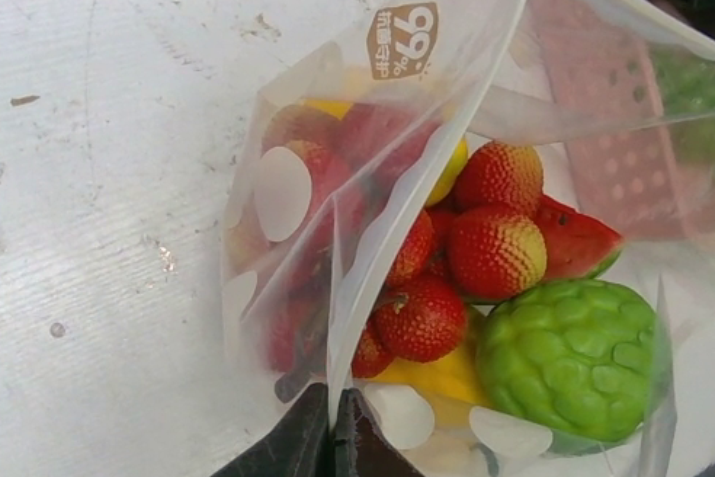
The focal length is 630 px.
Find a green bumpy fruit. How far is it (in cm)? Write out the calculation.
Position in the image: (571, 355)
Endpoints: (477, 341), (652, 371)
Size in pixels = √((652 − 477)² + (371 − 341)²) = 178 px
Actual size ≈ 7.1 cm
Distance from the camera = focal length × actual size ÷ size in pixels = 630 × 7.1 ÷ 178 = 25.1 cm
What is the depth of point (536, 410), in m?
0.253
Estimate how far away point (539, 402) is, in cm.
25.2
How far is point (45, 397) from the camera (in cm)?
29.5
